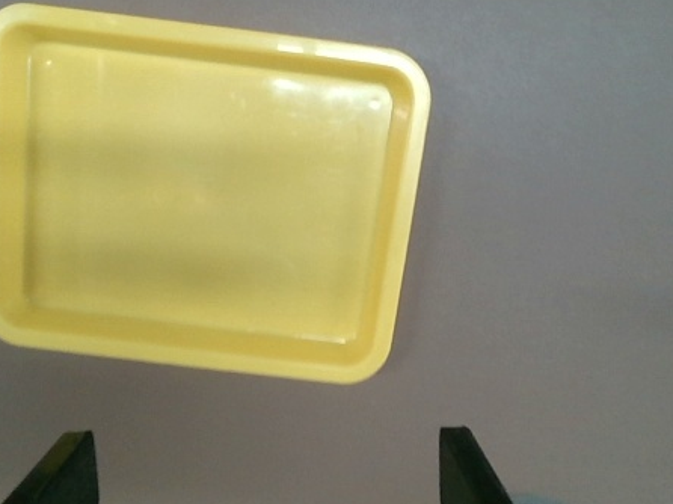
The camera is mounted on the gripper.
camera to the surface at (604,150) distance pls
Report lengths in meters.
0.468 m

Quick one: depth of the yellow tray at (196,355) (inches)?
18.4 in

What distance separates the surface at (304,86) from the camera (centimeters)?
44.6 cm

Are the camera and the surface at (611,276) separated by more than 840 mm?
nope

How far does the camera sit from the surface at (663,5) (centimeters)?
44.3 cm

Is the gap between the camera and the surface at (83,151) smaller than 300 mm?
nope

